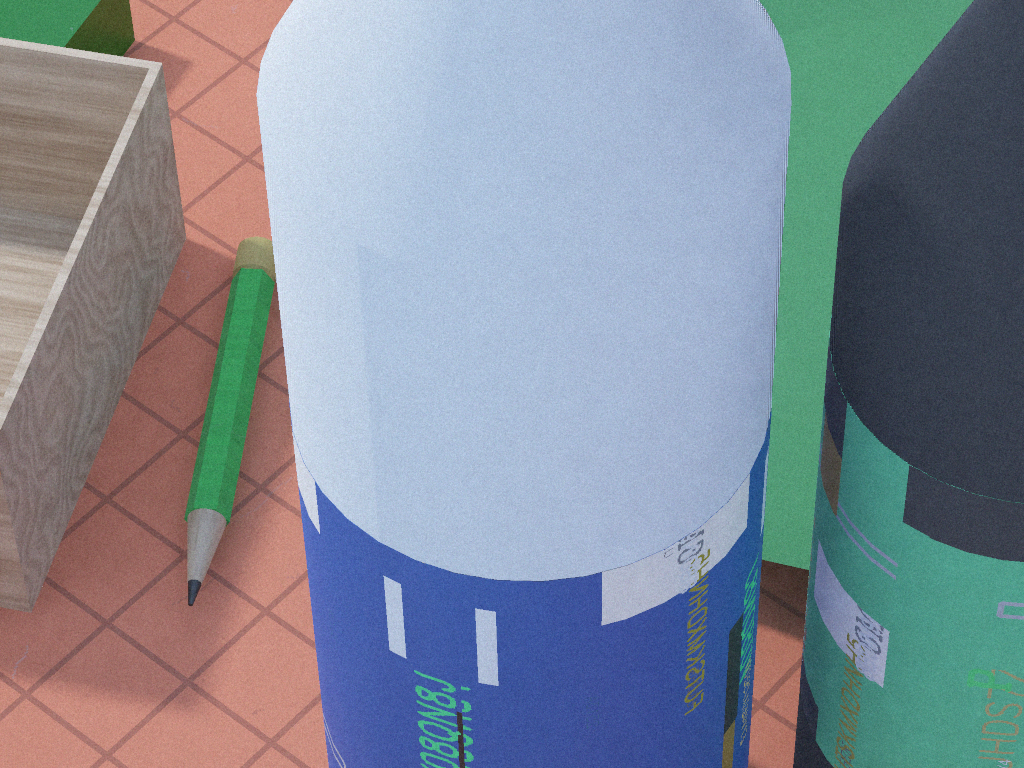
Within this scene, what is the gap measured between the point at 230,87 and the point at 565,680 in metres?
0.32

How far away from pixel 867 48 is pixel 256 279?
18.0 centimetres

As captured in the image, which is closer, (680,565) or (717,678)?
(680,565)

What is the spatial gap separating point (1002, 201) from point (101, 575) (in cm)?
29.2

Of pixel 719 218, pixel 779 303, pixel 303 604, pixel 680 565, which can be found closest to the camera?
pixel 719 218

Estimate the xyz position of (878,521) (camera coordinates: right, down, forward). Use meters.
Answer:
(0.068, 0.026, 0.609)

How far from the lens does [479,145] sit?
50.2cm

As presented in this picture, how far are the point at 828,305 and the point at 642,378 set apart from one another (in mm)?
284

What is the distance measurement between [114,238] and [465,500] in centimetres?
24.2

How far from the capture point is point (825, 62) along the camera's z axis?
0.87 m

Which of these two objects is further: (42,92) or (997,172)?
(42,92)

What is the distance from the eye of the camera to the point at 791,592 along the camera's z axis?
2.488 feet

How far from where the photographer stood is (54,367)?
0.74 meters

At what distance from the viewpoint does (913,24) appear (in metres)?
0.88

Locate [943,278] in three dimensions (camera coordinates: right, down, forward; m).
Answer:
(0.074, -0.018, 0.557)

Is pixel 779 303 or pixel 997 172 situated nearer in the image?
pixel 997 172

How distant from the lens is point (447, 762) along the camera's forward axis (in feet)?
2.02

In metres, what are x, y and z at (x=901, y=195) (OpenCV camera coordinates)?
(0.067, -0.032, 0.562)

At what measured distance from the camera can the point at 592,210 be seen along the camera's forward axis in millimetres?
506

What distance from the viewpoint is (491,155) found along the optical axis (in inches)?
19.75

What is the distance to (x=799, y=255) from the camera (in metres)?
0.82

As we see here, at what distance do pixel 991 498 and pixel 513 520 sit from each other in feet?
0.30

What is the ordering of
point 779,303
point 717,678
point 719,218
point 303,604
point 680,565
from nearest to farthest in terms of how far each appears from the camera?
point 719,218 → point 680,565 → point 717,678 → point 303,604 → point 779,303
